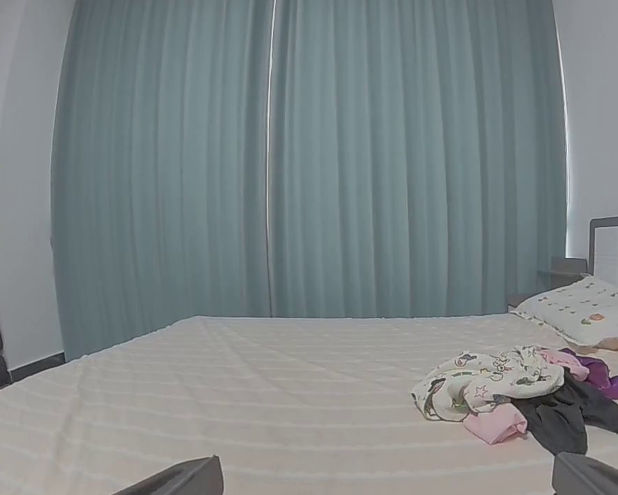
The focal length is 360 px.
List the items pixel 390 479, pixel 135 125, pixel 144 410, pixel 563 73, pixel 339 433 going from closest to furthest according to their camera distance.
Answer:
pixel 390 479 < pixel 339 433 < pixel 144 410 < pixel 563 73 < pixel 135 125

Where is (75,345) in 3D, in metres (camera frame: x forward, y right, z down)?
(2.377, -1.698, 0.646)

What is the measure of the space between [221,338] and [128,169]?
1.479m

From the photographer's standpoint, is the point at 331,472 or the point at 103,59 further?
the point at 103,59

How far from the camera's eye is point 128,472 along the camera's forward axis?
18.98 inches

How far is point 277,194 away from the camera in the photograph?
2.043m

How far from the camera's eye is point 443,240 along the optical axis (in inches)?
73.55

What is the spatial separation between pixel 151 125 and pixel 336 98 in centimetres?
116.5

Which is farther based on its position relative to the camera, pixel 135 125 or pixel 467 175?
pixel 135 125

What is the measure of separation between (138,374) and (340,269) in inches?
49.07

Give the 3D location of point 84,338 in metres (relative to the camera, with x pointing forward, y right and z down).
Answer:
(2.354, -1.592, 0.593)

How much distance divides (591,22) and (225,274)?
239.7 cm

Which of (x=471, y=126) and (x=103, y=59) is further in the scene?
(x=103, y=59)

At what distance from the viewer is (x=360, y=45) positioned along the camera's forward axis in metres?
1.945

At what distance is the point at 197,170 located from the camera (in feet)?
7.039

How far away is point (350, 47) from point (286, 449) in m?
2.056

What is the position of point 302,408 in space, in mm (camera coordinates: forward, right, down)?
(703, -21, 327)

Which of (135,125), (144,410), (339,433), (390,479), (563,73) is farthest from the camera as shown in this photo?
(135,125)

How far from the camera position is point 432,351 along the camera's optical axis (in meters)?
1.040

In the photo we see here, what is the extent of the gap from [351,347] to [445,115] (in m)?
1.415

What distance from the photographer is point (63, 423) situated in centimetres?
62.7

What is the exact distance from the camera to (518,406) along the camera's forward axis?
1.754 feet

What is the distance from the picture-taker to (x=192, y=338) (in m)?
1.349
